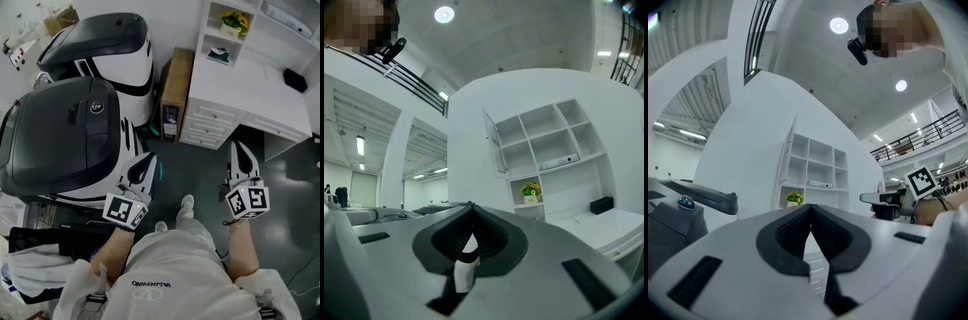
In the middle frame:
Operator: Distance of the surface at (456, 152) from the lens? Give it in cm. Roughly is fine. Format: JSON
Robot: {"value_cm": 158}
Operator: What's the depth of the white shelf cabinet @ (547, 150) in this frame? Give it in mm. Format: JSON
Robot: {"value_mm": 969}
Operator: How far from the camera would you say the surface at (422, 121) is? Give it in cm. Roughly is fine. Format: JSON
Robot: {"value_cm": 128}
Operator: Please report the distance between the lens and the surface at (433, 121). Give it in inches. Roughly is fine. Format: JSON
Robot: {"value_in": 59}
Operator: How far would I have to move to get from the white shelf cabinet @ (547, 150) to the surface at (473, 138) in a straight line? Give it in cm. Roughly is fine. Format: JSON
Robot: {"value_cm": 105}
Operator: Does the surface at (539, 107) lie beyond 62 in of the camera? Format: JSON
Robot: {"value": false}
